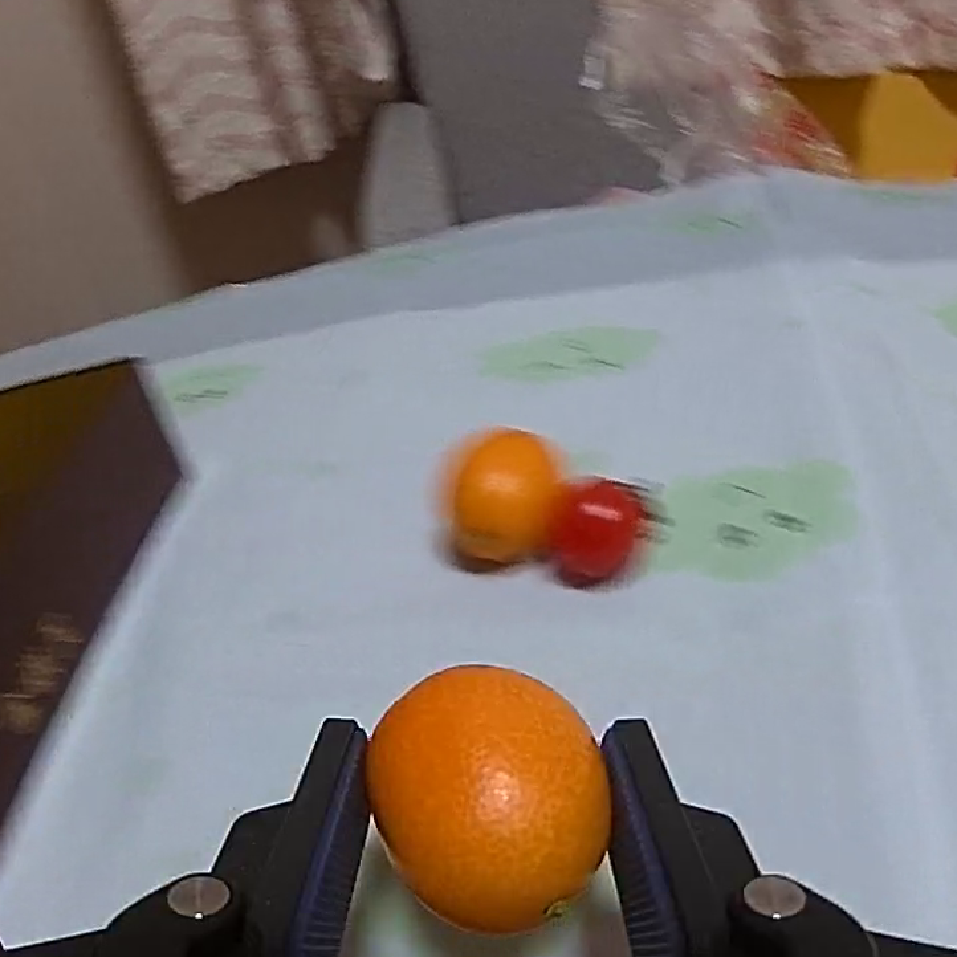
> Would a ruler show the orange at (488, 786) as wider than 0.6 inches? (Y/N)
Y.
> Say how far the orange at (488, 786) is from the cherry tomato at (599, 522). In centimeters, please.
11.5 centimeters.
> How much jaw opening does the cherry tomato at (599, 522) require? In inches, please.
0.9 inches.
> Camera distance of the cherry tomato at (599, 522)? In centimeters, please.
20.8 centimeters.
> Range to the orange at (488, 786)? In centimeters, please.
10.2 centimeters.
